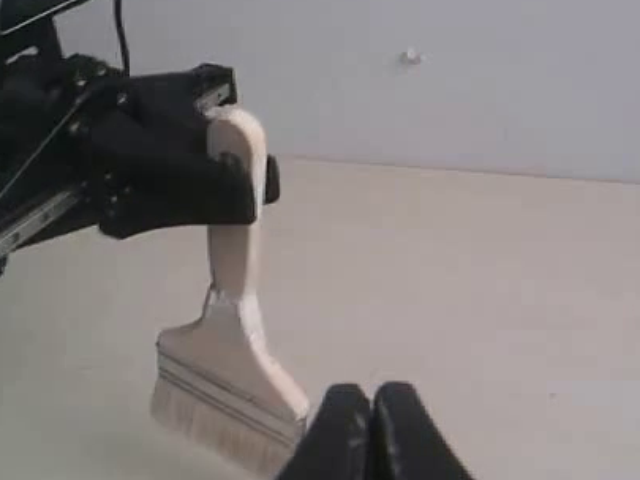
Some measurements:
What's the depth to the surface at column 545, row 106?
From the lens, the surface at column 545, row 106 is about 67.7cm away.

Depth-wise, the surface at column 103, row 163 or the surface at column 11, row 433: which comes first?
For the surface at column 103, row 163 versus the surface at column 11, row 433, closer to the camera is the surface at column 103, row 163.

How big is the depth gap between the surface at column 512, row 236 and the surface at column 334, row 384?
The depth gap between the surface at column 334, row 384 and the farther surface at column 512, row 236 is 9.2cm.

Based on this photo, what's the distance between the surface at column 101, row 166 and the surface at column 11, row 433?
Measured in 3D, the distance from the surface at column 101, row 166 to the surface at column 11, row 433 is 34.1cm.

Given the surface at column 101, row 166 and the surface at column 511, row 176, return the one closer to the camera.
Looking at the surface at column 101, row 166 and the surface at column 511, row 176, what sits nearer the lens is the surface at column 101, row 166.

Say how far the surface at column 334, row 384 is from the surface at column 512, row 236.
The distance separating the surface at column 334, row 384 and the surface at column 512, row 236 is roughly 20.9cm.

